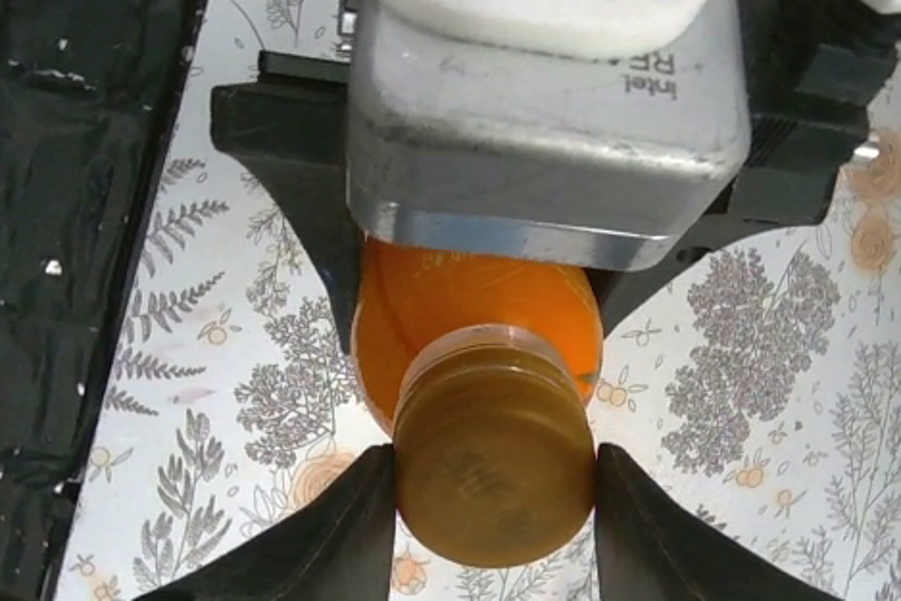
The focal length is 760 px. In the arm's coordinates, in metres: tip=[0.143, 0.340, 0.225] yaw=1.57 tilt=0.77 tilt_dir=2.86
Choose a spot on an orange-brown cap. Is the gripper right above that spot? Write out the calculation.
Orange-brown cap: at (490, 473)
Where the gripper would land: (497, 462)
Offset right in the picture ~ -0.004 m
Offset up in the picture ~ 0.000 m
Picture right, in the arm's axes = (cos(yaw), sin(yaw)) = (cos(1.57), sin(1.57)) = (0.001, 1.000)
Picture up, in the arm's axes = (-sin(yaw), cos(yaw)) = (-1.000, 0.001)
Move = offset right * picture right + offset up * picture up = -0.004 * (0.001, 1.000) + 0.000 * (-1.000, 0.001) = (0.000, -0.004) m
Goal = tip + move = (0.143, 0.340) + (0.000, -0.004) = (0.143, 0.336) m
Length of the move = sqrt(0.000**2 + (-0.004)**2) = 0.004 m
Lined up (within 0.02 m)? 0.004 < 0.02, so yes
